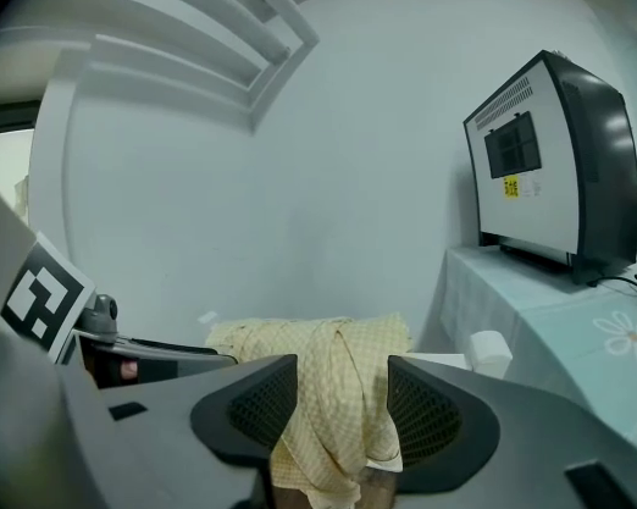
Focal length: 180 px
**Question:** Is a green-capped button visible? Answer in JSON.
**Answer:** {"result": false}

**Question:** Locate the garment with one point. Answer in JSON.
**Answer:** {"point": [339, 328]}

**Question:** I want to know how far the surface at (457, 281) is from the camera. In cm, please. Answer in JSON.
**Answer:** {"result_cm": 56.6}

